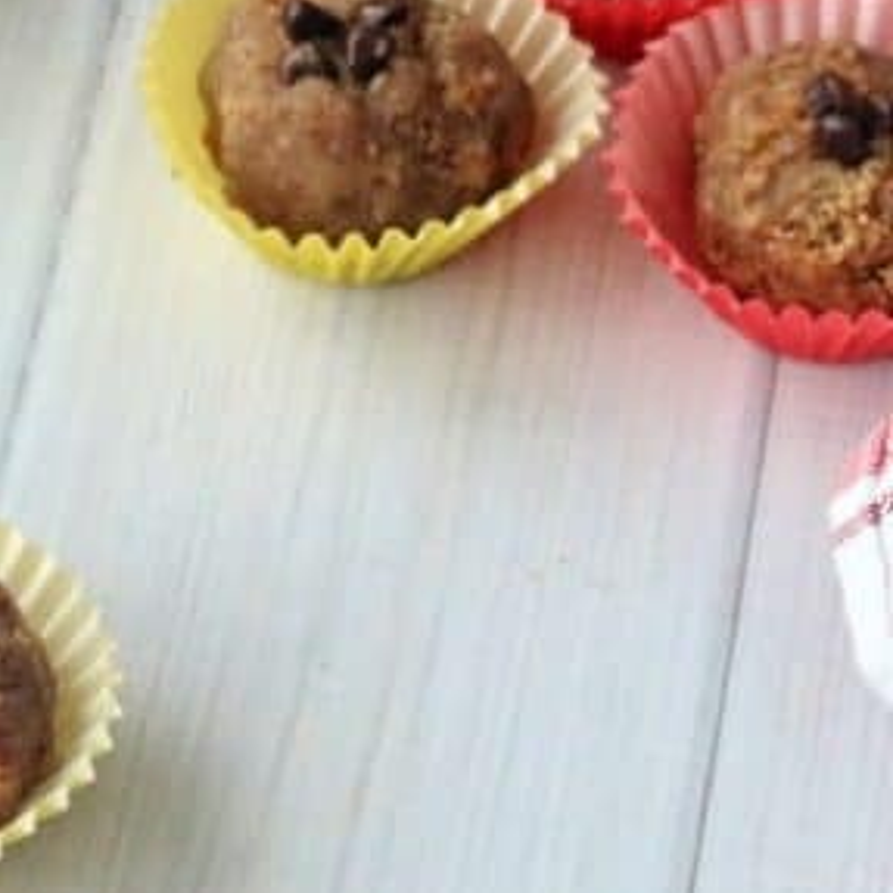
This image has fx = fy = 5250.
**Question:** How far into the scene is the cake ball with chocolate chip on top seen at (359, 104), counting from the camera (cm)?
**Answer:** roughly 55.2 centimeters

